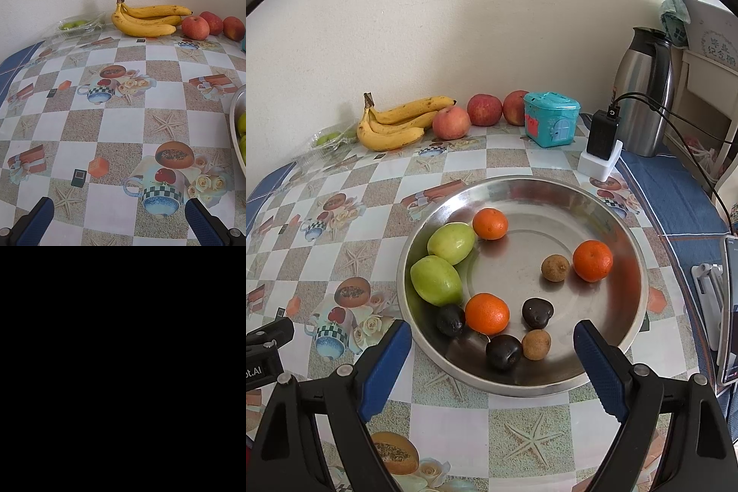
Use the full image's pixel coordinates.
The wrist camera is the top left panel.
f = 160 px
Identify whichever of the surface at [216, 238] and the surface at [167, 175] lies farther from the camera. For the surface at [216, 238] versus the surface at [167, 175], the deeper object is the surface at [167, 175].
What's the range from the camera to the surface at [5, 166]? From where the picture was taken, the surface at [5, 166] is about 9.4 in away.
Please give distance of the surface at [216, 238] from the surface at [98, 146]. The real-world distance between the surface at [216, 238] and the surface at [98, 146] is approximately 7.6 in.
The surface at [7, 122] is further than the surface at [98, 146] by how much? Behind the surface at [98, 146], at a greater camera distance, sits the surface at [7, 122], by 3.1 in.
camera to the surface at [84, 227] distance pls The camera sees the surface at [84, 227] at a depth of 6.5 in.
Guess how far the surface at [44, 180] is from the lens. The surface at [44, 180] lies at roughly 8.3 in from the camera.
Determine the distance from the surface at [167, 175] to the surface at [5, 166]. The surface at [5, 166] lies at a distance from the surface at [167, 175] of about 11.5 in.
